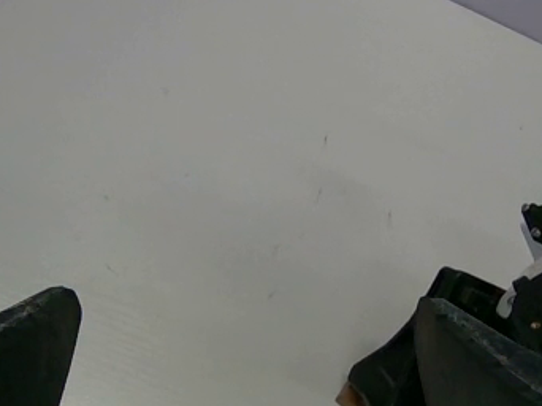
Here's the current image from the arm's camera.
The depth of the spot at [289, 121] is 54 centimeters.
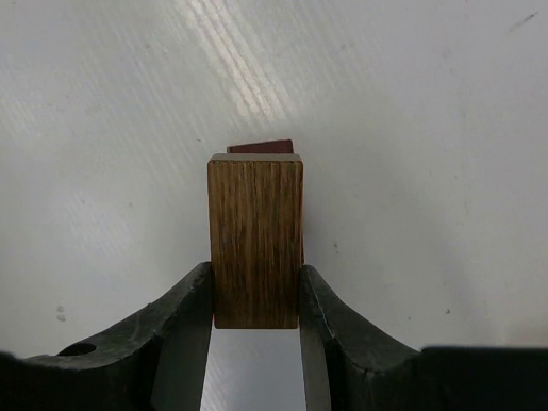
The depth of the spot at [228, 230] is 13 centimeters.
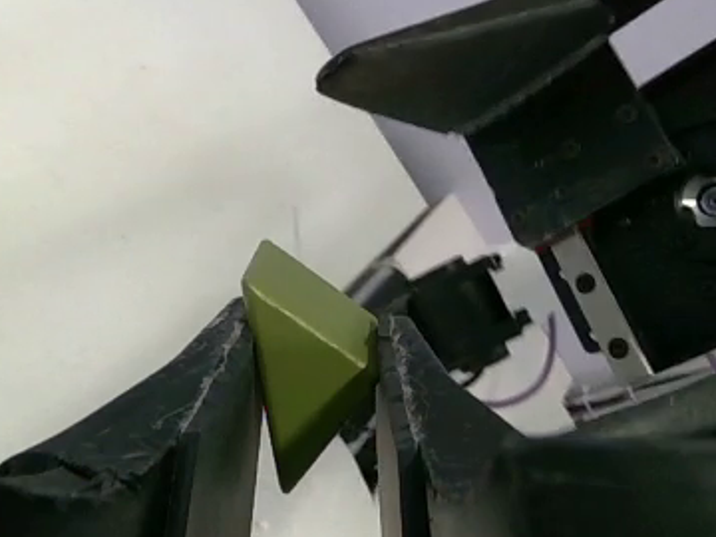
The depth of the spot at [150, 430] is 9 centimeters.
